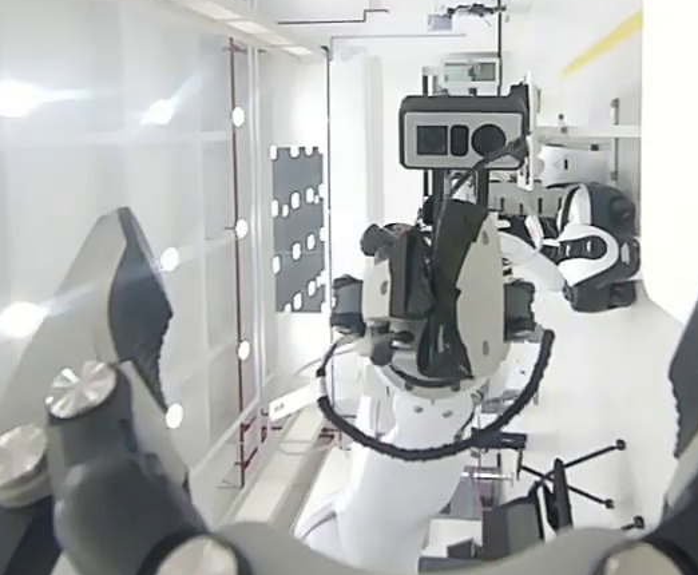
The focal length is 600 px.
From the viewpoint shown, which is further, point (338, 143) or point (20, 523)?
point (338, 143)

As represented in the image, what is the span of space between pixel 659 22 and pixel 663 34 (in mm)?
25

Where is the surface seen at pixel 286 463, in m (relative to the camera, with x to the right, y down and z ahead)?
(-0.687, 2.049, 8.095)

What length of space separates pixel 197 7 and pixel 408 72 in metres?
2.609

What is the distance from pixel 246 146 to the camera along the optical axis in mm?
7752

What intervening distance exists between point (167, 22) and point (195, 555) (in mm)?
7397

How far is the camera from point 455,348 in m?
0.357

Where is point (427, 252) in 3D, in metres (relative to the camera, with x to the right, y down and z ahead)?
(0.047, -0.023, 0.343)

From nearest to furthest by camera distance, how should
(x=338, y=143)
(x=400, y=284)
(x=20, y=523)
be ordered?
(x=20, y=523) → (x=400, y=284) → (x=338, y=143)

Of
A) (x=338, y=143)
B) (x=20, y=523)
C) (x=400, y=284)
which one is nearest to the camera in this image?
(x=20, y=523)

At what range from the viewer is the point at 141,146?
6400mm

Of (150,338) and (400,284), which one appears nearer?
(150,338)

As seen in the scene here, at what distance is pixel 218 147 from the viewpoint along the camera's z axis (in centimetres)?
747.7

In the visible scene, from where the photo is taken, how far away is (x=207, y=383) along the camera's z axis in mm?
7665

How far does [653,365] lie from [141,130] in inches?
219.48

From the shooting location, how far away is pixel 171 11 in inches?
255.83

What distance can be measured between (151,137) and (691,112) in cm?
665.7

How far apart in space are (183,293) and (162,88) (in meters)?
2.309

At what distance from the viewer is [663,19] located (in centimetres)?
54.9

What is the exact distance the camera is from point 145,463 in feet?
0.294

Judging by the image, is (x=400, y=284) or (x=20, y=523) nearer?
(x=20, y=523)

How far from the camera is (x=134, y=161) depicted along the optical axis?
6.322m

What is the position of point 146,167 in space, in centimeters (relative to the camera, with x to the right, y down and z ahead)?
(-209.6, -133.0, 646.1)
